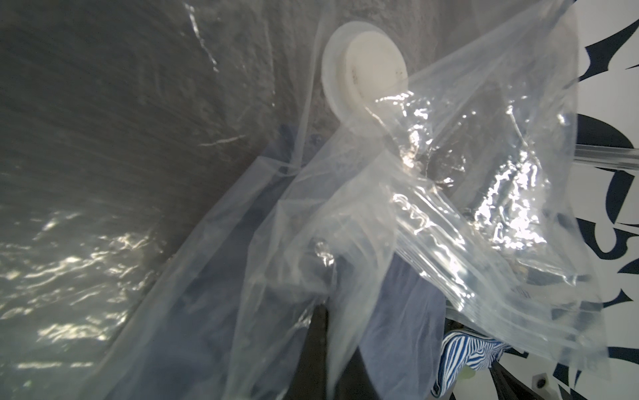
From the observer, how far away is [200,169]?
0.364 ft

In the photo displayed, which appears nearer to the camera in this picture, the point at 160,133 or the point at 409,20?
the point at 160,133

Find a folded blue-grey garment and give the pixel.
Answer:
[408,312]

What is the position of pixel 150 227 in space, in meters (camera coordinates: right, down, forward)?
(-0.080, 0.014, 0.105)

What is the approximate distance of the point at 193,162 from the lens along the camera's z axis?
4.26 inches

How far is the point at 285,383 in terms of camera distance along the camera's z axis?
0.404 ft

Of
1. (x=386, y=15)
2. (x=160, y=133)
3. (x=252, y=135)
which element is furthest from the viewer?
(x=386, y=15)

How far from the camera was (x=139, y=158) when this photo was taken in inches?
3.77

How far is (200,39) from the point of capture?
0.319ft

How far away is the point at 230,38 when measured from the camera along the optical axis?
103 mm

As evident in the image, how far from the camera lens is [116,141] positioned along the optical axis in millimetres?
90

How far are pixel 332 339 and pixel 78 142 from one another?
0.115 metres

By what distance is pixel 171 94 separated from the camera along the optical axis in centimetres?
9.7

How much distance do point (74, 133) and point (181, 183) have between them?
0.039 meters

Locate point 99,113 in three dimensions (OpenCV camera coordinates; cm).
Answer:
(-8.5, -3.0, 8.5)

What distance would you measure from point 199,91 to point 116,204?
5.8cm

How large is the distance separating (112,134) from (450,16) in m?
0.230
